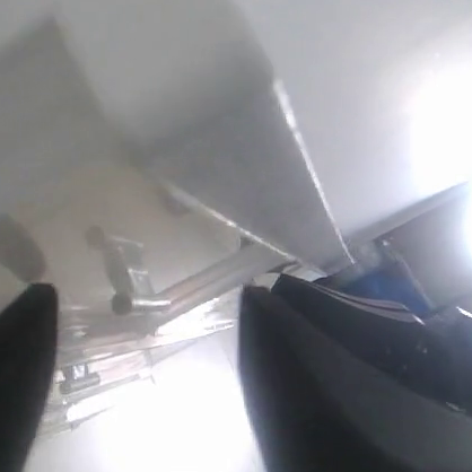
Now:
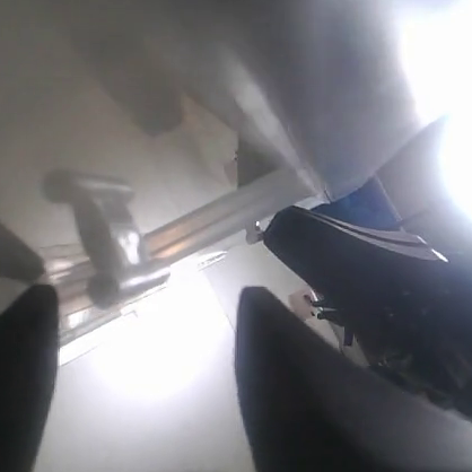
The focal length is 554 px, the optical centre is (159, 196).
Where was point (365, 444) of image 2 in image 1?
on the gripper
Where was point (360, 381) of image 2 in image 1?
on the gripper
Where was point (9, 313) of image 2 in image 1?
on the gripper
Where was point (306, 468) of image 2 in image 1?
on the gripper
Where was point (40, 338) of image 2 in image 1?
on the gripper
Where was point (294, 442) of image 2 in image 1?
on the gripper
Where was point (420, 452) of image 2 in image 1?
on the gripper
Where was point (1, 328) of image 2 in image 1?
on the gripper
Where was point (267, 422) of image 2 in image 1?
on the gripper
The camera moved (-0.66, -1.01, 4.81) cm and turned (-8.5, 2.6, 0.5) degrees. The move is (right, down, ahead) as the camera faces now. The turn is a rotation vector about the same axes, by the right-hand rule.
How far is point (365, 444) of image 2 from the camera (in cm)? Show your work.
In image 1: it moves with the camera, so can't triangulate
Depth: about 6.5 cm
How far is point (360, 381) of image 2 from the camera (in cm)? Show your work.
In image 1: it moves with the camera, so can't triangulate
Depth: about 7.9 cm
